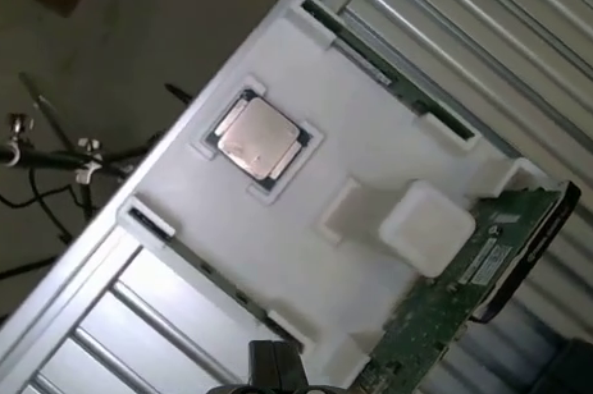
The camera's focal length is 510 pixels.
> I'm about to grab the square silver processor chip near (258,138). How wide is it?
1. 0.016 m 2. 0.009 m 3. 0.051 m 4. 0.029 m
3. 0.051 m
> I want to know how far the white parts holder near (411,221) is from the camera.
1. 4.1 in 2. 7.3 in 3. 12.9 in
2. 7.3 in
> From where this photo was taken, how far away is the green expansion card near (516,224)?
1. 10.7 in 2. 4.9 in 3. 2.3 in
1. 10.7 in
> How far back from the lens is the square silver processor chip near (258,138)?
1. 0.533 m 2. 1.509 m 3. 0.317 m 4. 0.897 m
3. 0.317 m
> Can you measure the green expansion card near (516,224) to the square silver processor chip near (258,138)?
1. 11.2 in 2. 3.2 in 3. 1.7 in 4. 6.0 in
4. 6.0 in
